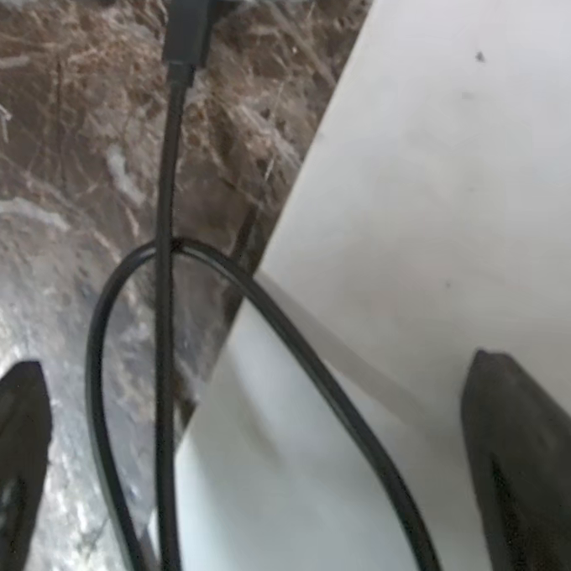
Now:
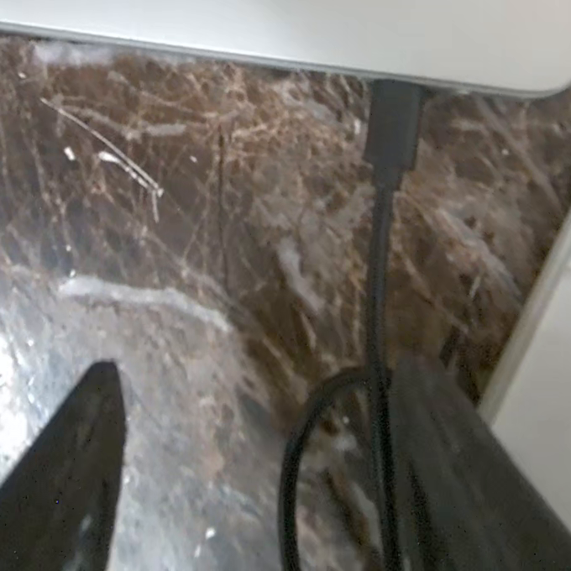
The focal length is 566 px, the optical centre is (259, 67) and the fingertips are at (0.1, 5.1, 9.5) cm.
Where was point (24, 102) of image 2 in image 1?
out of view
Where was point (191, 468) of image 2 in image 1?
[37, 349]
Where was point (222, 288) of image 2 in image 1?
[60, 193]
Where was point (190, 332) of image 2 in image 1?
[34, 234]
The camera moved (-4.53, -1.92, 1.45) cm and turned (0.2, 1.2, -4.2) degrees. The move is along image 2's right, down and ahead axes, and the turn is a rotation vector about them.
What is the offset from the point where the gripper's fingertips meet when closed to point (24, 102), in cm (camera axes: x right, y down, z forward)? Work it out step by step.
Same point in image 1: out of view, so can't triangulate
Depth ≈ 14.0 cm
Right of the camera = (x - centre x) * depth / focal length = (24 - 259) * 14.0 / 566 = -5.8 cm
Down from the camera = (y - centre y) * depth / focal length = (102 - 67) * 14.0 / 566 = 0.9 cm
From the fingertips = (right, down, depth) - fingertips = (-5.8, 0.9, 14.0) - (0.1, 5.1, 9.5) = (-5.9, -4.2, 4.5) cm
Between the fingers? no
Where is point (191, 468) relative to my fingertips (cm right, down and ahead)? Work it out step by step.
Same point in image 1: (37, 349)
Lens distortion: small
Without the rotation = (37, 349) rotated by (-0.2, -1.2, 4.2) degrees = (2, 336)
Shift in x = 2 - 191 = -189 px
Pixels from centre = 2 - 259 = -257 px
Depth = (focal length * move right - pixels from centre * move ahead) / shift = (566 * (-4.53) - (-257) * 1.45) / (-189) = (-2563.98 - (-372.65)) / (-189) = -2191.33 / (-189) = 11.6 cm
Right of the camera ≈ -1.4 cm
Down from the camera ≈ 7.7 cm
From the fingertips = (right, down, depth) - fingertips = (-1.4, 7.7, 11.6) - (0.1, 5.1, 9.5) = (-1.5, 2.6, 2.1) cm
Between the fingers? no
